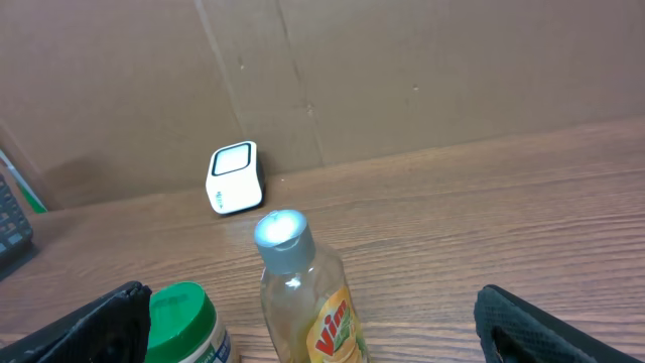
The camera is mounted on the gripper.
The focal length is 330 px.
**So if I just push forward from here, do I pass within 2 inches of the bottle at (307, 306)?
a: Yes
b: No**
b

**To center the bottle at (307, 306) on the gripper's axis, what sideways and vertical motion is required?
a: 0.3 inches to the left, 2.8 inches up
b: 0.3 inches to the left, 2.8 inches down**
b

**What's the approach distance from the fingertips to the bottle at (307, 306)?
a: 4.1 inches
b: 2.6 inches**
b

